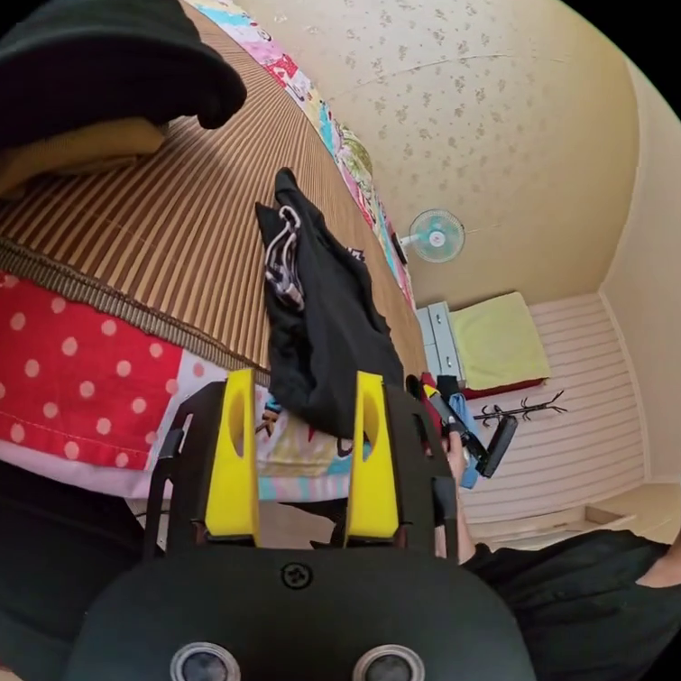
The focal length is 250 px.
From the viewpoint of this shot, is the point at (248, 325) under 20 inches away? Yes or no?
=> Yes.
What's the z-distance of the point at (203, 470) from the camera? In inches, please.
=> 2.5 inches.
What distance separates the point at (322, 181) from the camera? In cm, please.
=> 61.9 centimetres.
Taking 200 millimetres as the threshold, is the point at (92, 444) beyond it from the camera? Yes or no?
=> No.
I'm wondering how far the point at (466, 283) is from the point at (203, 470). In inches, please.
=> 118.5 inches.
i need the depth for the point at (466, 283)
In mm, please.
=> 2622 millimetres.
